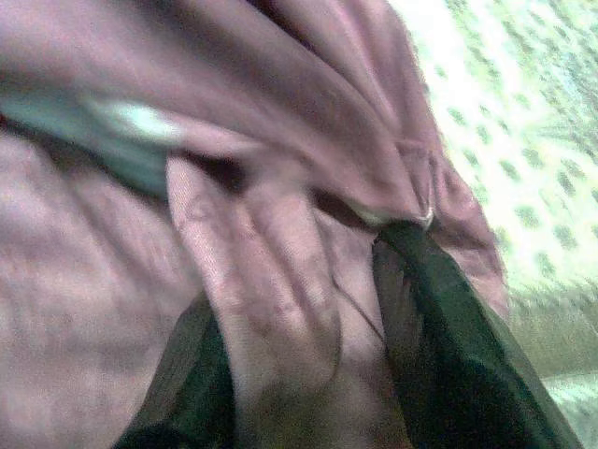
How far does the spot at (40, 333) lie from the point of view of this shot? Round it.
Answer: 7 cm
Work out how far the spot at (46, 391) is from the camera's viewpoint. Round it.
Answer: 7 cm
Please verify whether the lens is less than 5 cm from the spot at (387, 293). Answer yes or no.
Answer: no
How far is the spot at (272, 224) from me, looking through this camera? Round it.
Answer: 8 cm
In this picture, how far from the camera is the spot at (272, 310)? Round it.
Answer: 7 cm
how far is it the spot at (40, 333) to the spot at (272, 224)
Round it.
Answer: 5 cm
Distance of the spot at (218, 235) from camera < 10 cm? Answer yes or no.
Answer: yes
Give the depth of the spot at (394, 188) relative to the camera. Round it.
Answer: 9 cm
